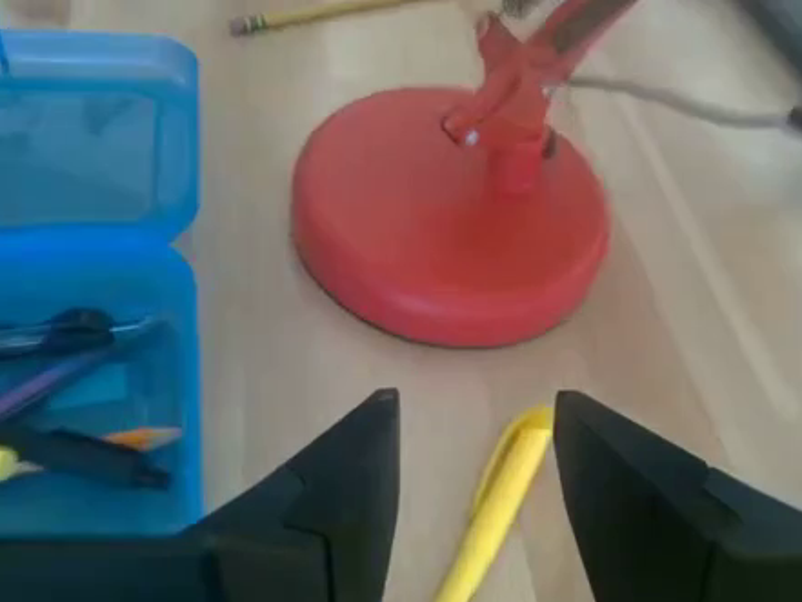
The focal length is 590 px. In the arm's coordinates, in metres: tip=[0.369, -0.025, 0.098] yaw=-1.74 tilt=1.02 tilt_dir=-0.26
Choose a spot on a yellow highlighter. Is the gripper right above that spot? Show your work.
Yellow highlighter: at (524, 442)
Spot straight below the gripper: (415, 579)
Gap right in the image ≈ 0.037 m
Gap up in the image ≈ 0.046 m
Image right, in the arm's axes = (cos(yaw), sin(yaw)) = (cos(-1.74), sin(-1.74)) = (-0.168, -0.986)
Image up, in the arm's axes = (-sin(yaw), cos(yaw)) = (0.986, -0.168)
Move = gap right × image right + gap up × image up = 0.037 × (-0.168, -0.986) + 0.046 × (0.986, -0.168) = (0.039, -0.044) m
Goal = tip + move = (0.369, -0.025) + (0.039, -0.044) = (0.408, -0.069) m
Length of the move = √(0.039² + (-0.044)²) = 0.059 m
Lined up (within 0.02 m)? 0.059 ≥ 0.02, so no
